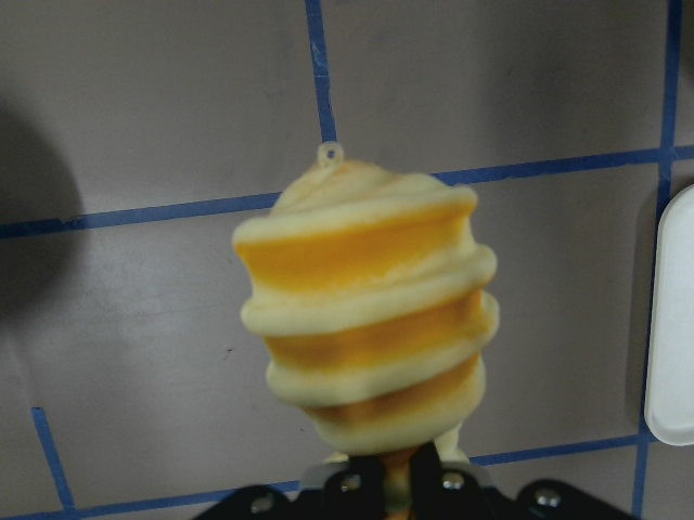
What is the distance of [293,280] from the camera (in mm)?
108

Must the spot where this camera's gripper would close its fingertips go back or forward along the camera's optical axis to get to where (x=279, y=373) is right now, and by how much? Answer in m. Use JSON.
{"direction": "back", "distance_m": 0.046}

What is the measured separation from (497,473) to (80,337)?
1.158ft

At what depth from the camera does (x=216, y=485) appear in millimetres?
416

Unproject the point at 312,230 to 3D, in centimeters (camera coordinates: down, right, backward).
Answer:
(-0.6, -0.8, -10.4)

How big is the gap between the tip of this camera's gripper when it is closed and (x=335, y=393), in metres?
0.06

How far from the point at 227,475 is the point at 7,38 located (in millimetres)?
350

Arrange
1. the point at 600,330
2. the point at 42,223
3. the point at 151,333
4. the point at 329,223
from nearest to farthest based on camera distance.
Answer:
the point at 329,223, the point at 42,223, the point at 151,333, the point at 600,330

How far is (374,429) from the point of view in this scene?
0.371ft

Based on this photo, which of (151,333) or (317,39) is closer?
(317,39)

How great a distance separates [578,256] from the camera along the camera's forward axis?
1.241 ft

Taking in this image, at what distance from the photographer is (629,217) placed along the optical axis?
372 millimetres

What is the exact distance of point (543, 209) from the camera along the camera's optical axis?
366 mm

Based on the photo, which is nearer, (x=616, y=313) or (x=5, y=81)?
(x=5, y=81)

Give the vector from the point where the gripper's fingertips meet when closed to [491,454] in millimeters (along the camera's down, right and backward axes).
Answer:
(106, 108, -265)

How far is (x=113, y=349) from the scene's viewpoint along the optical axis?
37.5cm

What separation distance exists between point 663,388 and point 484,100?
0.28 meters

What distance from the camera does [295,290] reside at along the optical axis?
10.9cm

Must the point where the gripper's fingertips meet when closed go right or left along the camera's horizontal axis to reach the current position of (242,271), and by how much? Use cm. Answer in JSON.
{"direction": "left", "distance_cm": 8.9}

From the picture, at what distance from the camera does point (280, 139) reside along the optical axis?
34.0cm

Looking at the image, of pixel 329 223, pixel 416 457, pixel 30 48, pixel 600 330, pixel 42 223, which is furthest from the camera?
pixel 600 330

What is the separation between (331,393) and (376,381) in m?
0.01

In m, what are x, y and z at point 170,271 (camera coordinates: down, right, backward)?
(0.008, -0.128, -0.361)

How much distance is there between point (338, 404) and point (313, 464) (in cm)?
33.6

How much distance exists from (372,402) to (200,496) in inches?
14.65

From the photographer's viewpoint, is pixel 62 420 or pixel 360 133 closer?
pixel 360 133

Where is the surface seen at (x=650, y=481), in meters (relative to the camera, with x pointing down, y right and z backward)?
(0.197, 0.266, -0.444)
